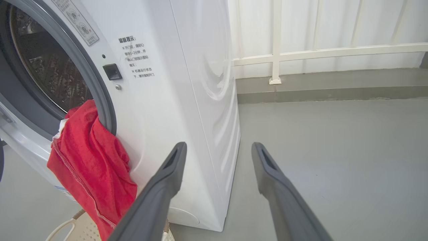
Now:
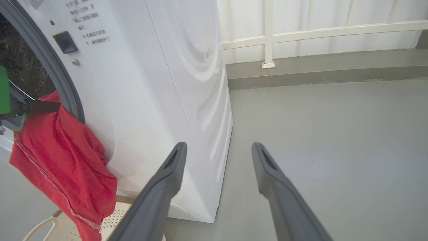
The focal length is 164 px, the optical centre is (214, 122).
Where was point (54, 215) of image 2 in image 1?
[74, 217]
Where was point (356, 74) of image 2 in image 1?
[361, 92]
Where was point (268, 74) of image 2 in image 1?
[275, 90]
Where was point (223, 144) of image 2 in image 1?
[231, 157]
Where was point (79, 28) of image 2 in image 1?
[130, 65]
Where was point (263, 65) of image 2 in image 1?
[270, 81]
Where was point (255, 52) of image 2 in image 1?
[262, 68]
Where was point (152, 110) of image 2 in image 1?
[180, 129]
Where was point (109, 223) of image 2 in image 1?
hidden
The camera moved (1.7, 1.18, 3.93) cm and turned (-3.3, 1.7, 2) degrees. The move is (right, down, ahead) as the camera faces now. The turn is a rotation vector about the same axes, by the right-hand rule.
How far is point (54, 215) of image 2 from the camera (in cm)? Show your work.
Match in image 1: (74, 217)
Lens distortion: too large to triangulate
Depth by eye ~ 36.7 cm
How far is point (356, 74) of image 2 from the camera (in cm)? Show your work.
Match in image 1: (361, 92)
Lens distortion: too large to triangulate
Depth by eye ~ 77.6 cm
